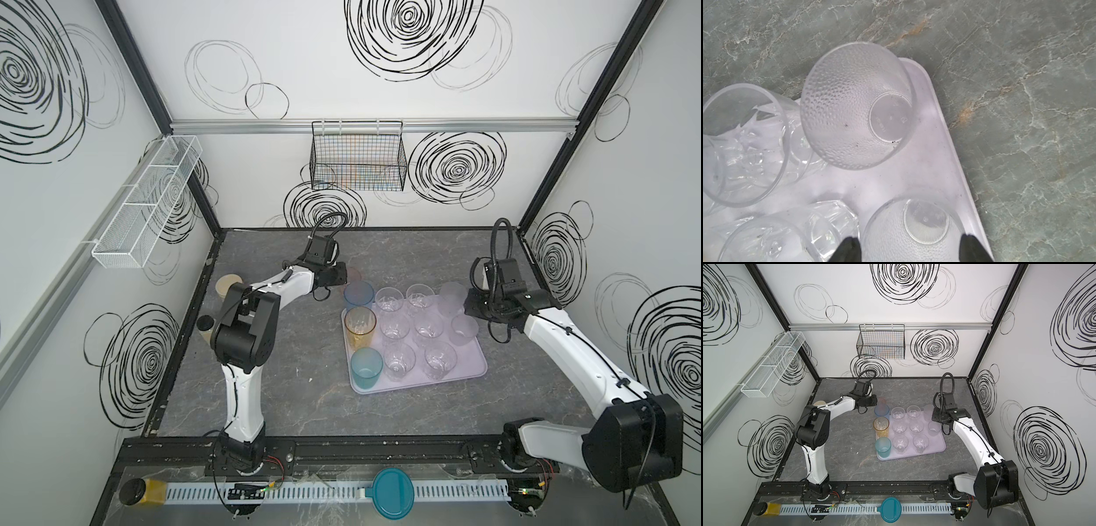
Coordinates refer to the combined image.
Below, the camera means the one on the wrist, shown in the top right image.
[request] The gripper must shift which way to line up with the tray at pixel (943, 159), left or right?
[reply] Right
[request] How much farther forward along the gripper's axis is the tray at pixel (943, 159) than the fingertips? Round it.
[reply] 13 cm
